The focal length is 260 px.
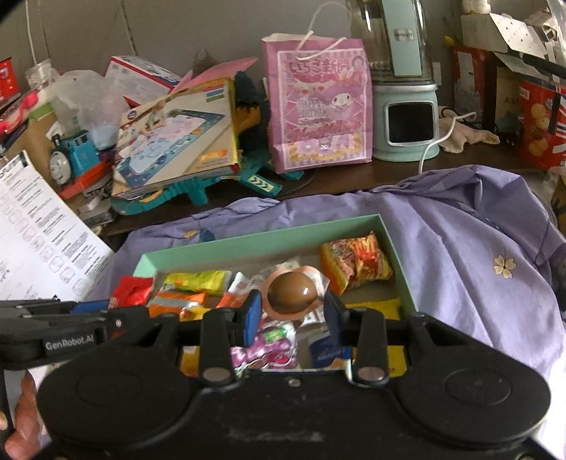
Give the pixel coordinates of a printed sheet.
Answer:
[39, 241]

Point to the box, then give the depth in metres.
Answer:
(393, 256), 0.299 metres

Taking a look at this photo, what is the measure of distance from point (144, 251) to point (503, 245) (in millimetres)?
655

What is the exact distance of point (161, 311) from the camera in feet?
1.093

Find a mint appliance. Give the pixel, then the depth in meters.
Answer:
(403,117), 0.470 meters

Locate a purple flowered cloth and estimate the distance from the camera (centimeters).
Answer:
(478, 241), 33.4 centimeters

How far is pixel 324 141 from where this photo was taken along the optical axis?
498 millimetres

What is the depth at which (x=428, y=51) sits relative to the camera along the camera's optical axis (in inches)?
15.15

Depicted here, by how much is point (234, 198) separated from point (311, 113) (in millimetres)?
238

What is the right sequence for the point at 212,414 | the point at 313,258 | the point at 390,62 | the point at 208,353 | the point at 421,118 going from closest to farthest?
the point at 212,414 < the point at 208,353 < the point at 313,258 < the point at 390,62 < the point at 421,118

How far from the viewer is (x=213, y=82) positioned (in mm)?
512

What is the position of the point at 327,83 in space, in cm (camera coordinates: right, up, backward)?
(5.9, 25.8, -39.8)

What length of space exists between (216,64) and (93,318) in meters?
0.825

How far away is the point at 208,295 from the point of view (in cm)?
36.2

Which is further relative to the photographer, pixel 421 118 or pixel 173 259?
pixel 421 118

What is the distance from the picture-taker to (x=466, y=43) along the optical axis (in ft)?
1.729

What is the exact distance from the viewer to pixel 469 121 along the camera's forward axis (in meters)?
0.582

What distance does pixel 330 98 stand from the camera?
42.5cm

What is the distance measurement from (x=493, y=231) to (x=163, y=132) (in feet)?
2.200

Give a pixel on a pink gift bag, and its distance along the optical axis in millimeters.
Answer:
(318,106), 433 millimeters

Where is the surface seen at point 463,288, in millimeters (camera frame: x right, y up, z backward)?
(226, -72, -289)

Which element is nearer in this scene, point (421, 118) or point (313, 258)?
point (313, 258)

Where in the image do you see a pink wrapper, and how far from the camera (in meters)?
[292, 294], 0.142 meters
